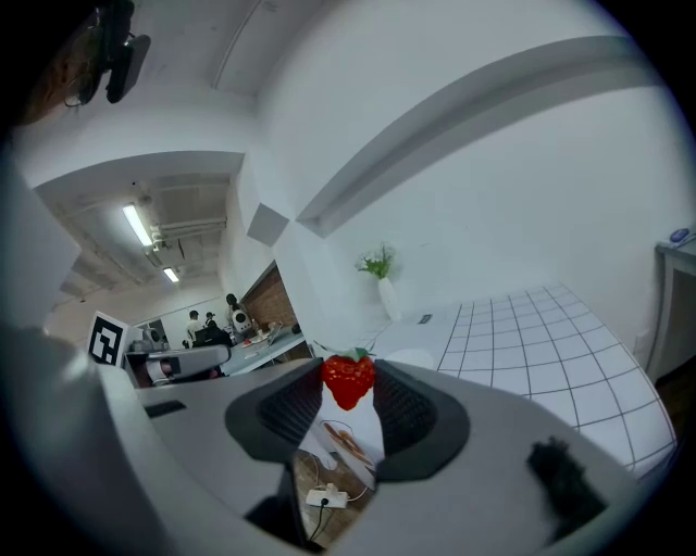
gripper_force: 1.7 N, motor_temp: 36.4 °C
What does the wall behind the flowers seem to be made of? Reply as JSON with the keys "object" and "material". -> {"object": "wall", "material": "painted plaster or drywall"}
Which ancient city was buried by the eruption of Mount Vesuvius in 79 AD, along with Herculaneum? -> Pompeii was buried by that eruption.
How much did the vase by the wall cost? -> The photo doesn't show what the vase cost, so I can't tell.
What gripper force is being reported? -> 1.7 N
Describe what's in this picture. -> A gripper with dark fingers holds a red strawberry in a white room, with a grid-patterned table and a vase of flowers on the right and people in a work area in the background on the left.
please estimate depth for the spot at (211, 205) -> Close to 2.30 m.
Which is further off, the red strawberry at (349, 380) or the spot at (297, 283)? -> It would be the spot at (297, 283).
